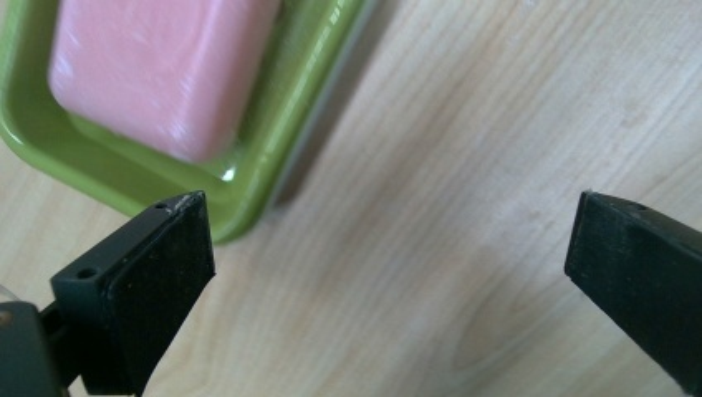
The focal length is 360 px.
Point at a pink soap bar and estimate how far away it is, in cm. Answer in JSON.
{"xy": [156, 58], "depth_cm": 10.3}
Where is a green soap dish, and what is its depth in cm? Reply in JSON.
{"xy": [110, 167], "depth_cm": 13.0}
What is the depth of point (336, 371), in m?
0.175
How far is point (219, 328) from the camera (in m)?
0.174
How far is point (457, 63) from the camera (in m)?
0.133
